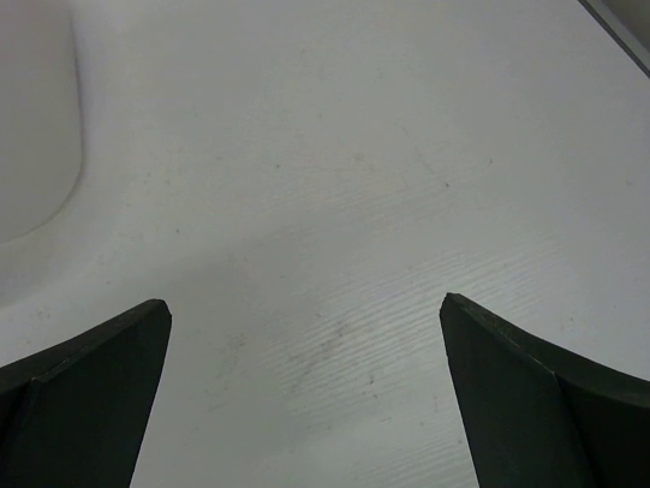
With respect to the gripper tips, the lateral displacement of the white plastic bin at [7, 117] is 18.1cm left.
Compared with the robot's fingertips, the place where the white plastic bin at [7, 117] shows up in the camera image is higher.
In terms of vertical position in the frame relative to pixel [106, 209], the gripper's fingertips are further down.
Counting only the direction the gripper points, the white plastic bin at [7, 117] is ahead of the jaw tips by 15.9cm.
